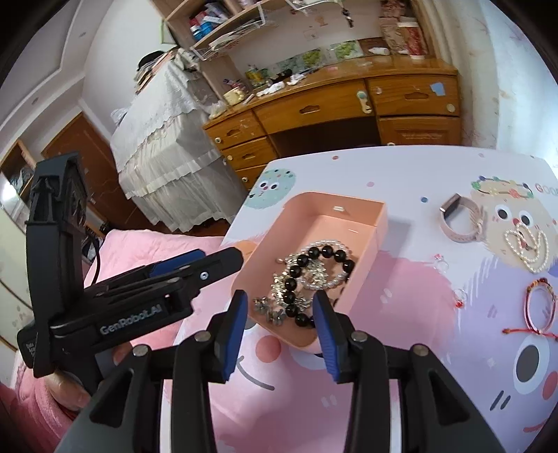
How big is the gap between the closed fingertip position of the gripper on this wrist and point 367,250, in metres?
0.112

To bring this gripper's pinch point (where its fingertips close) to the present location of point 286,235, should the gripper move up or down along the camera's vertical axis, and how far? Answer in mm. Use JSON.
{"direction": "up", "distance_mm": 43}

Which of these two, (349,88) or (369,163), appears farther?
(349,88)

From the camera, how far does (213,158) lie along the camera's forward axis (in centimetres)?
115.9

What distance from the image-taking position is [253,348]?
23.2cm

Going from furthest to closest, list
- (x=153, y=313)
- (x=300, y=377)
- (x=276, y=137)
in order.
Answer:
(x=276, y=137), (x=300, y=377), (x=153, y=313)

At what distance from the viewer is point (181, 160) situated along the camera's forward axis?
3.623ft

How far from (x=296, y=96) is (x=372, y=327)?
80.2cm

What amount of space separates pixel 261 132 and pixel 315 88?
1.139 ft

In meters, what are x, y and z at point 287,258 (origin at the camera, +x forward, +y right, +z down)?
(0.281, 0.009, 0.025)

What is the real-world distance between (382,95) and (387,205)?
561 mm

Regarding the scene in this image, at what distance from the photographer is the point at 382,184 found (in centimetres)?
29.1

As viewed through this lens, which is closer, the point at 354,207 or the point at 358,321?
the point at 358,321

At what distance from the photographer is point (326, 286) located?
0.233 m

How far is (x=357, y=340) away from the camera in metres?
0.074

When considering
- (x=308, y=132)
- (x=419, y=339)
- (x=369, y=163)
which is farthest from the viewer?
(x=308, y=132)

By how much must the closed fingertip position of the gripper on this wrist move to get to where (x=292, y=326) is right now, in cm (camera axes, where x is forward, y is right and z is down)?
(9.8, 1.3, 6.1)

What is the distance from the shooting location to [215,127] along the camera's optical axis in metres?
0.936

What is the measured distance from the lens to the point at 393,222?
24.8 cm

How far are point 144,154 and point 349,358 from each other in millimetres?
1700

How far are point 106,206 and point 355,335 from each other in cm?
352.4

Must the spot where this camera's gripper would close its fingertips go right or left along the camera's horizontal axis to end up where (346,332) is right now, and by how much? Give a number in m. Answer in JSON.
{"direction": "right", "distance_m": 0.027}

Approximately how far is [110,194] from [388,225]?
351.0cm

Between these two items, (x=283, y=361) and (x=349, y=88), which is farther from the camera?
(x=349, y=88)

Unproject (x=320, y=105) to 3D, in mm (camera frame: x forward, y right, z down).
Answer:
(678, 153, -507)

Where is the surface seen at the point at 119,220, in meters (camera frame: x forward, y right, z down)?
(2.572, -2.449, -0.301)

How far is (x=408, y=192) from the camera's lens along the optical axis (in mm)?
260
